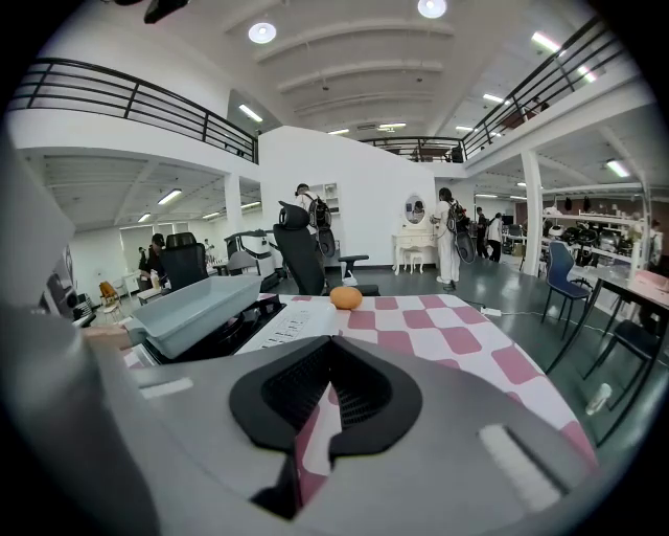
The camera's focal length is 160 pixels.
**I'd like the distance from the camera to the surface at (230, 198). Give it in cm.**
294 cm

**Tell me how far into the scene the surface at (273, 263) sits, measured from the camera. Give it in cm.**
310 cm

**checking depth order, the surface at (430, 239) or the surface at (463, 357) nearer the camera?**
the surface at (463, 357)

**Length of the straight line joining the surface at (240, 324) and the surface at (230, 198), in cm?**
369 cm

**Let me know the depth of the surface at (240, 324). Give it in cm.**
24 cm

